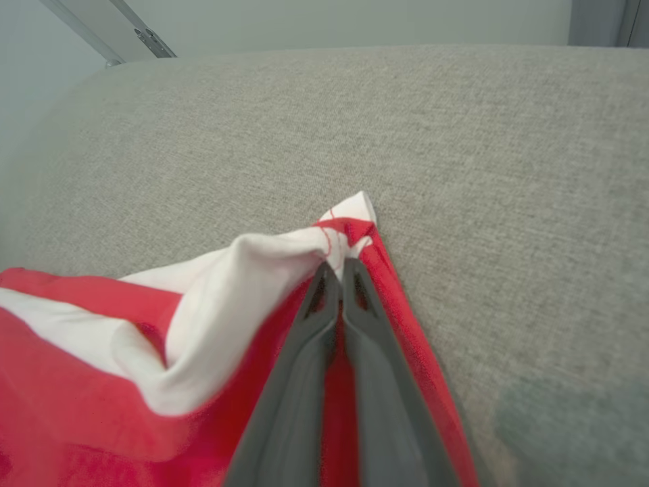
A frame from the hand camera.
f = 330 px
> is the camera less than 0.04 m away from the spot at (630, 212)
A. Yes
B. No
B
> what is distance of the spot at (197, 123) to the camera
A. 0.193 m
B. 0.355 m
A
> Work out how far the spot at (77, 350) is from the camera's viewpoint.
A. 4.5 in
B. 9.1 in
A
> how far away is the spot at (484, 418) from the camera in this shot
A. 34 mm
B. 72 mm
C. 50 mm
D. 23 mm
B
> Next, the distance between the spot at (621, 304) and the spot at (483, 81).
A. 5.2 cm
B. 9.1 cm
B
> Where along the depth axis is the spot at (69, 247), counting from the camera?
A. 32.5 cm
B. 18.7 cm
B
